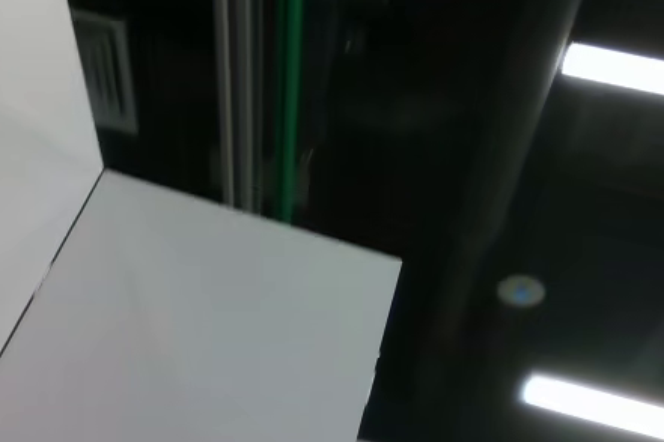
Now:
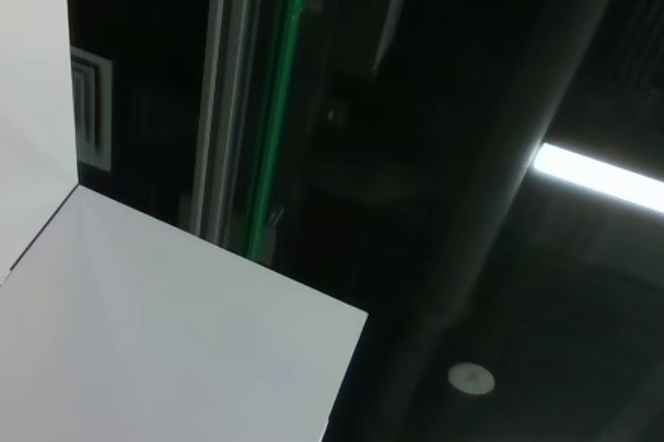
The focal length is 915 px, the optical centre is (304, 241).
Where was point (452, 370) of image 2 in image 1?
[500, 284]
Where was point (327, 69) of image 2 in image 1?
[339, 1]
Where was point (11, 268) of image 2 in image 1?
[49, 263]
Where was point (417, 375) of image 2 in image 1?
[465, 293]
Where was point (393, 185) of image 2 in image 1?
[420, 109]
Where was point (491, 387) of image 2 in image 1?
[542, 295]
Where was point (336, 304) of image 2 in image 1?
[369, 257]
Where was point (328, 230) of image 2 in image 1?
[360, 162]
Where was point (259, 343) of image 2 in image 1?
[297, 306]
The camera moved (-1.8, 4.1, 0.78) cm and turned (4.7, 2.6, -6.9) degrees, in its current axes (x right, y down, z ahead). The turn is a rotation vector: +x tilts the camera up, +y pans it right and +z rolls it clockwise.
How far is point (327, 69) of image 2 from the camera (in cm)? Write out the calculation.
Match in image 1: (339, 1)
Lens distortion: small
With the camera's turn undone = (339, 1) rotated by (-4.7, -2.6, 6.9) degrees = (321, 83)
Parallax in y = 83 - 69 = 14 px
Pixels from centre = 83 - 241 = -158 px
Depth = (focal length · move down - pixels from centre · move ahead) / parallax = (915 · 4.1 - (-158) · 0.78) / 14 = (3751.5 - (-123.24)) / 14 = 3874.74 / 14 = 276.8 cm
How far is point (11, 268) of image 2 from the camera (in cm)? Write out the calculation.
Match in image 1: (49, 263)
Lens distortion: small
With the camera's turn undone = (49, 263) rotated by (-4.7, -2.6, 6.9) degrees = (-3, 305)
Parallax in y = 305 - 268 = 37 px
Pixels from centre = 305 - 241 = 64 px
Depth = (focal length · move down - pixels from centre · move ahead) / parallax = (915 · 4.1 - 64 · 0.78) / 37 = (3751.5 - 49.92) / 37 = 3701.58 / 37 = 100.0 cm
